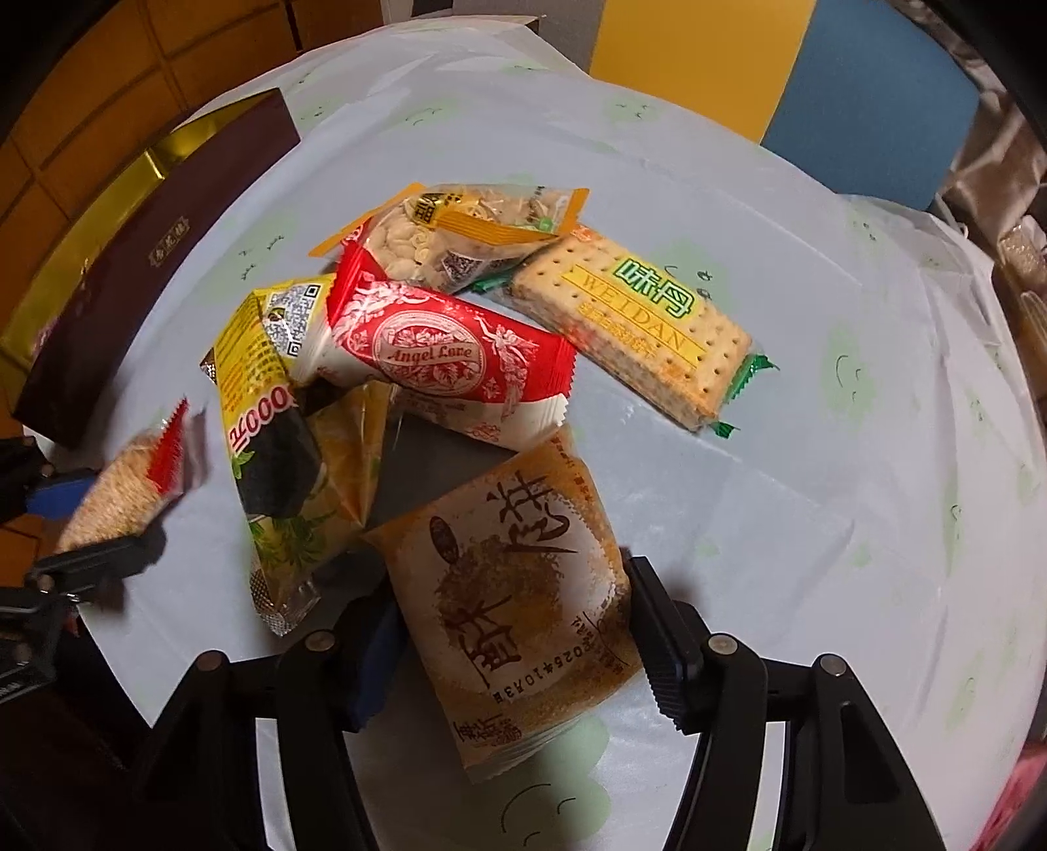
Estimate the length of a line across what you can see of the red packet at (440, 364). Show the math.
True size ≈ 3.9 cm
Endpoints: (419, 416), (467, 302)
Apparent size = sqrt((467 - 419)^2 + (416 - 302)^2) = 124 px
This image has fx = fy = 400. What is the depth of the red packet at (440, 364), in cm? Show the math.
Depth = focal length * true size / apparent size = 400 * 3.9 / 124 = 12.6 cm
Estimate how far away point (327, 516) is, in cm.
9.7
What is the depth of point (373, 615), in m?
0.086
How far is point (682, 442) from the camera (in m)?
0.136
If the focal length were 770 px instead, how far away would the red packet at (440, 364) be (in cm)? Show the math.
Depth = focal length * true size / apparent size = 770 * 3.9 / 124 = 24.2 cm
